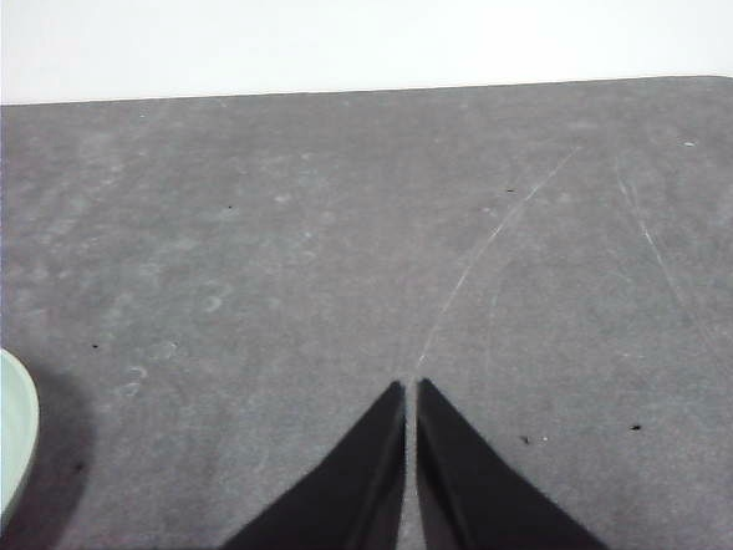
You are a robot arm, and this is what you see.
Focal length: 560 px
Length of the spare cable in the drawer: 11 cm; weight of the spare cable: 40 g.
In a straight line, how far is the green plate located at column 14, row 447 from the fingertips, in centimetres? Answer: Approximately 21.4 cm.
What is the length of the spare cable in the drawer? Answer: The spare cable is 11 cm long.
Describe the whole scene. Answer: A scuffed grey surface fills most of the view, with a plain white area behind it. Two dark gripper fingers point inward from the bottom, and the rim of a pale green object is partly visible at the left. A few small dark specks are scattered over the surface.
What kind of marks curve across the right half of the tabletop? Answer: Thin, pale scratches
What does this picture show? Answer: A mostly bare, worn grey surface with dark gripper fingers at the bottom and part of a pale green round object at the left edge.
